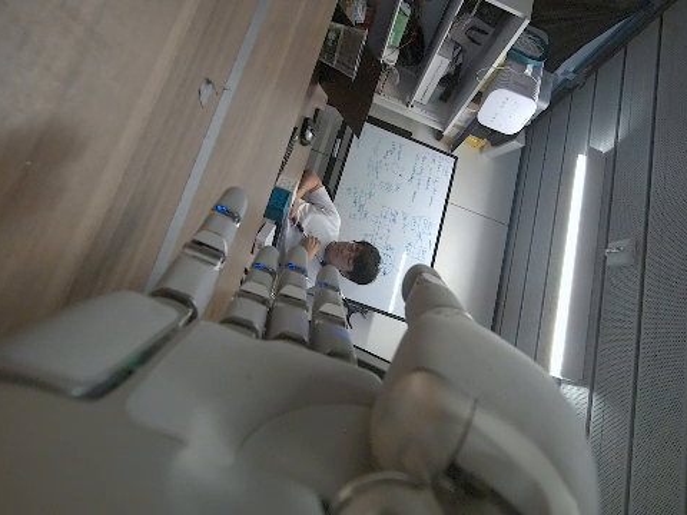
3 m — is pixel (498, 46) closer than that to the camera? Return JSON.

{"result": true}

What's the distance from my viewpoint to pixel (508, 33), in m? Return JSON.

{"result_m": 1.745}

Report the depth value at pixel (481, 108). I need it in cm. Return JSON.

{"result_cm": 202.8}

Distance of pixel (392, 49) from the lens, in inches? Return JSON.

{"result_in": 81.0}

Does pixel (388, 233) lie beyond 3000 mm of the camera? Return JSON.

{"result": false}

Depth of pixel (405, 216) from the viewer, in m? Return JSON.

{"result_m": 2.157}

